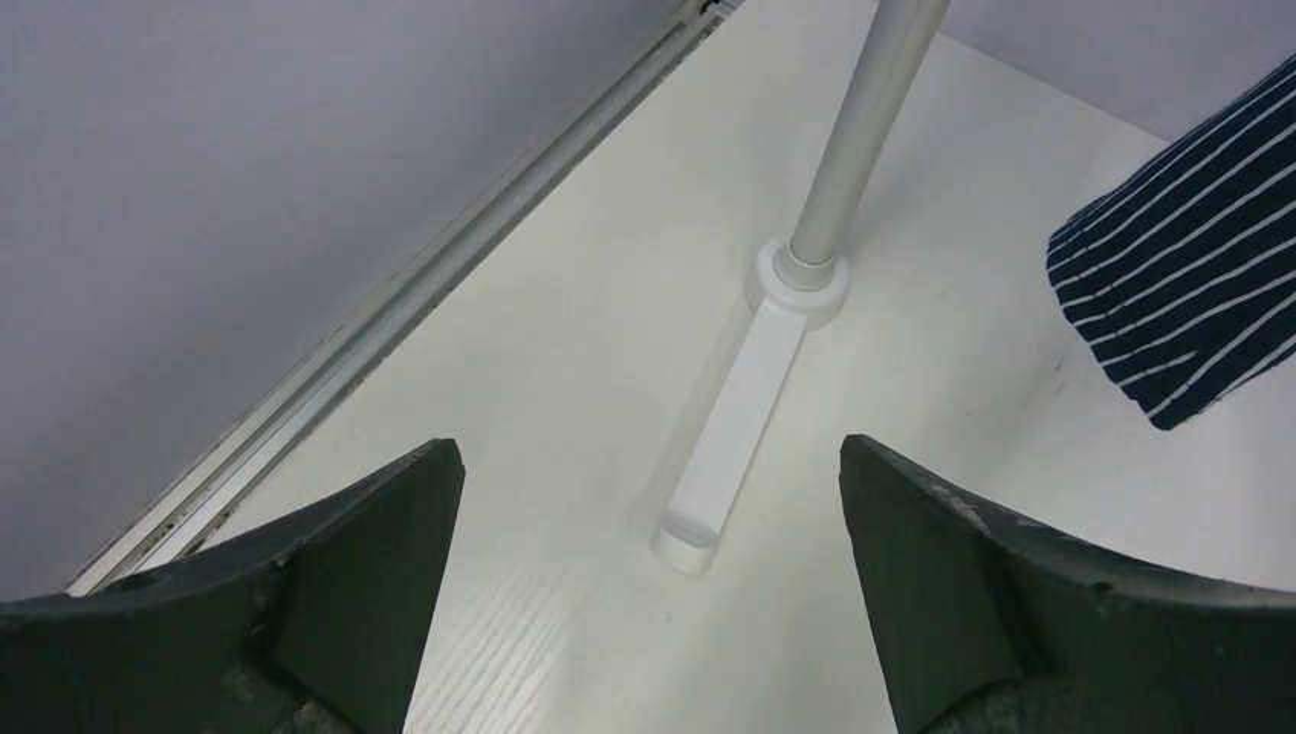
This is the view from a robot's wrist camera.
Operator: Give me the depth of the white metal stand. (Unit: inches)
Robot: Approximately 14.9 inches
